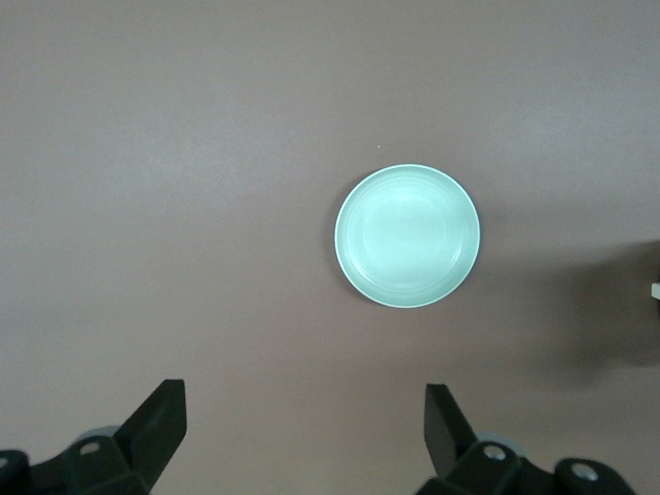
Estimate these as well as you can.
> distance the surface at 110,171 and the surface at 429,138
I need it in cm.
roughly 42.1 cm
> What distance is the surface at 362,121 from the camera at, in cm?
Looks like 52.2 cm.
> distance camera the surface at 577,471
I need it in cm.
Depth: 8.8 cm.
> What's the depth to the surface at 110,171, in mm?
It's roughly 543 mm from the lens.
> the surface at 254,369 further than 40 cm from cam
Yes
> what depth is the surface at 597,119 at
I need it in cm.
Approximately 50.6 cm.
